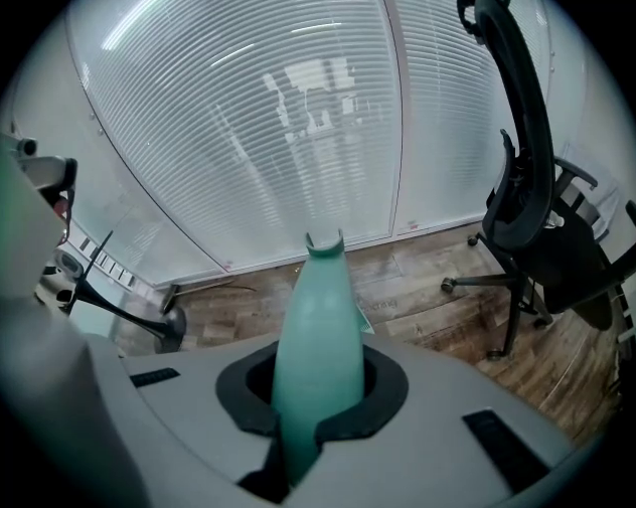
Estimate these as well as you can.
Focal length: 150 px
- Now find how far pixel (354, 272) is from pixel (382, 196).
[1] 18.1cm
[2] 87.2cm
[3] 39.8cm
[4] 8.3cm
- 3
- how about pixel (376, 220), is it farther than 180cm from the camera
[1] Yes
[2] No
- 2
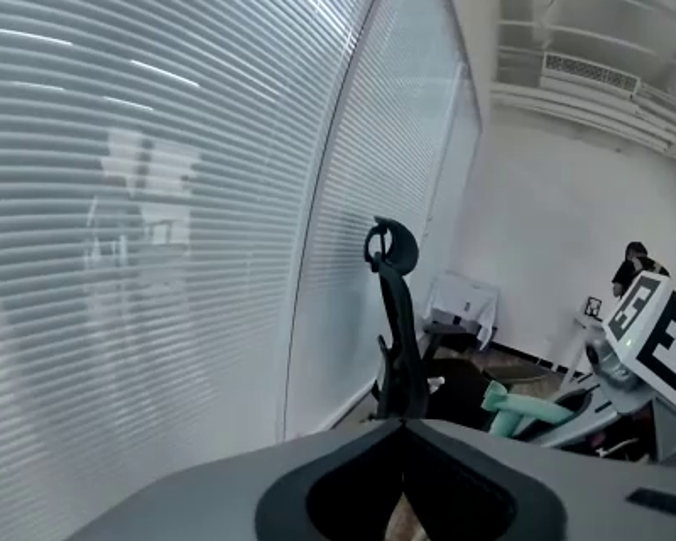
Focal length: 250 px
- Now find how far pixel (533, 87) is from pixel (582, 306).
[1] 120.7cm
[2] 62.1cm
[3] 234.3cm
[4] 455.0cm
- 3
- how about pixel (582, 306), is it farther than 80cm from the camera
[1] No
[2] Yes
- 2
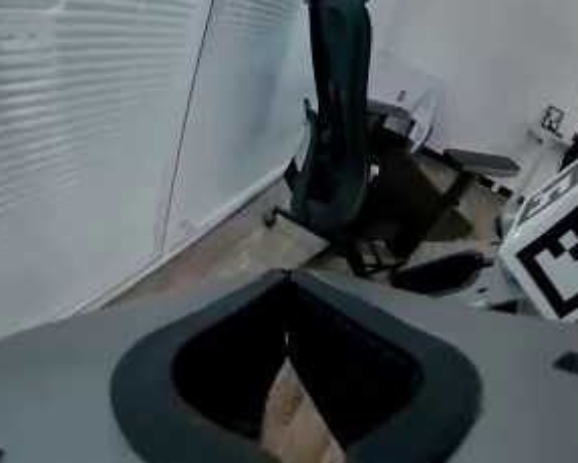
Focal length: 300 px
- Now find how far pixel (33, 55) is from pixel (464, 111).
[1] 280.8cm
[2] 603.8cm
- 1
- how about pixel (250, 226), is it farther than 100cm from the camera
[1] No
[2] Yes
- 2
